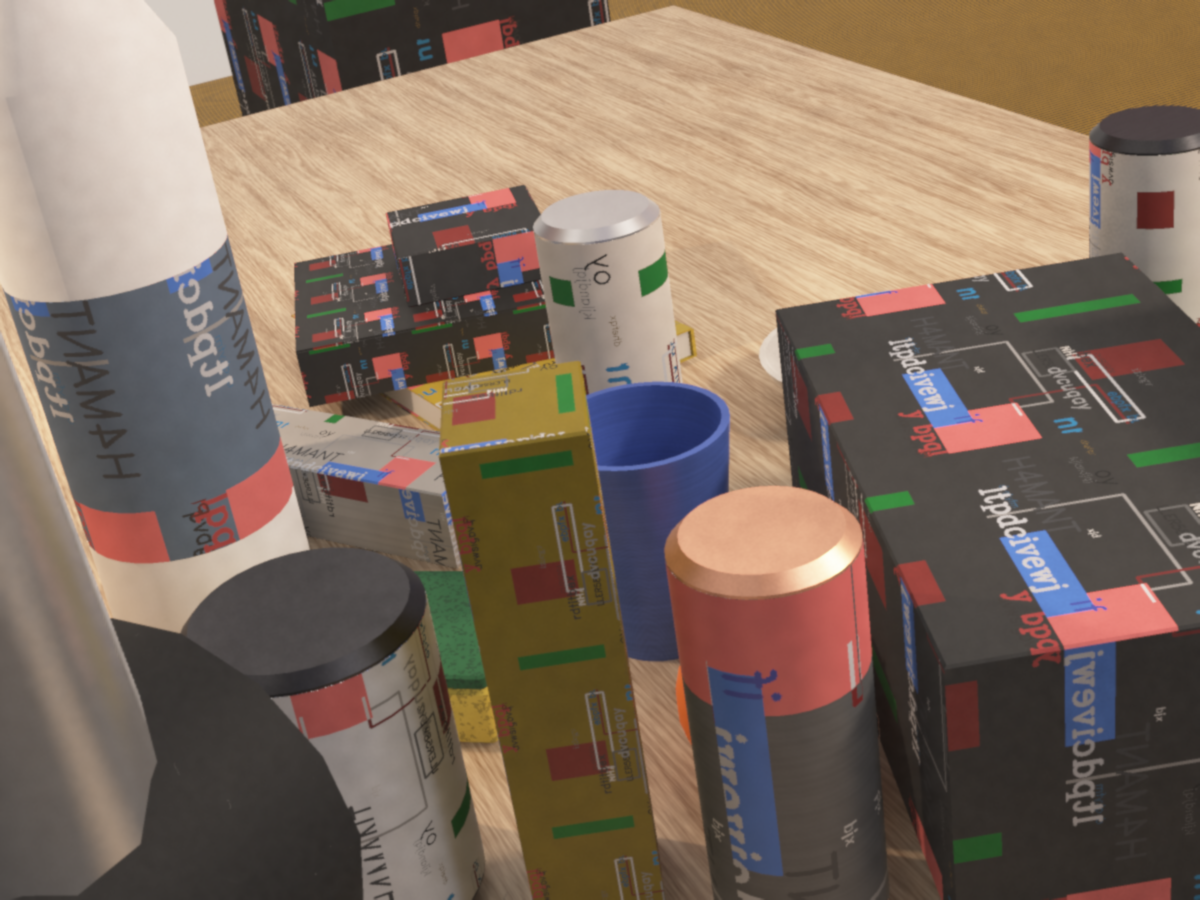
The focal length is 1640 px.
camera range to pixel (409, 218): 87.9 centimeters
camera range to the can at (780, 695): 43.2 centimeters
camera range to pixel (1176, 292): 68.2 centimeters
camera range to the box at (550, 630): 44.3 centimeters
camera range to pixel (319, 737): 45.9 centimeters
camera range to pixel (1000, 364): 57.9 centimeters
